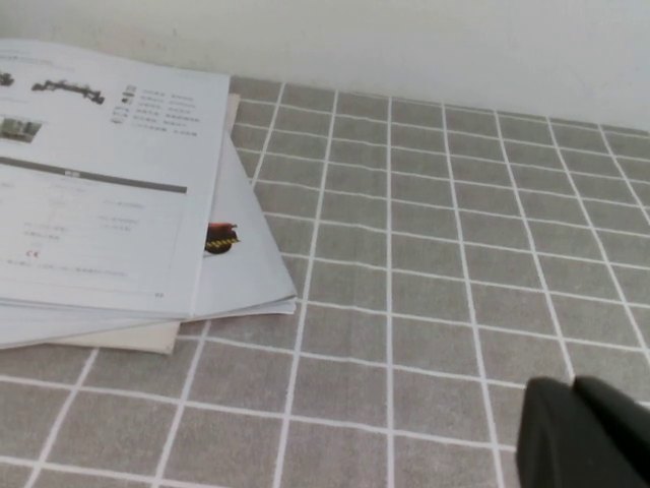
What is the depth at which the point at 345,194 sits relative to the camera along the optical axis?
44.7cm

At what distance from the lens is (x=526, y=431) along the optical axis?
0.371 feet

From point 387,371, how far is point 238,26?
0.340m

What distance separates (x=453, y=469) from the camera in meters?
0.292

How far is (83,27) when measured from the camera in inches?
20.88

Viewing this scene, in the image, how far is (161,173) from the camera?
0.414 meters

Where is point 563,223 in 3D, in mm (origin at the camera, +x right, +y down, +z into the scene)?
(177, -25, 456)

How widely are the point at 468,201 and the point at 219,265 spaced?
0.201 m

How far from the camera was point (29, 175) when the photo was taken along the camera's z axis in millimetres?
382

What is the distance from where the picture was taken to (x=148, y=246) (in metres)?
0.360

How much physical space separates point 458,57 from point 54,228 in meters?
0.366

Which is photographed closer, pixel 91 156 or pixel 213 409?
pixel 213 409

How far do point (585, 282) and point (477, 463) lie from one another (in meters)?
0.171

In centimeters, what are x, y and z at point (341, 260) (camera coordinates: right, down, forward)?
(1.2, 0.2, 39.2)

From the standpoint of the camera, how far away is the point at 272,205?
42.4 centimetres

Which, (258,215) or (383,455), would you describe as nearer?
(383,455)

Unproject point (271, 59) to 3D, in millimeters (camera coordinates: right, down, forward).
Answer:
(-45, -175, 546)

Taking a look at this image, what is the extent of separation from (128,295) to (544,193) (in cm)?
32.4

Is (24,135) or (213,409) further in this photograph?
(24,135)

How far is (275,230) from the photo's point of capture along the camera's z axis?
40.5 centimetres

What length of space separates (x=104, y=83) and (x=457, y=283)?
1.034ft
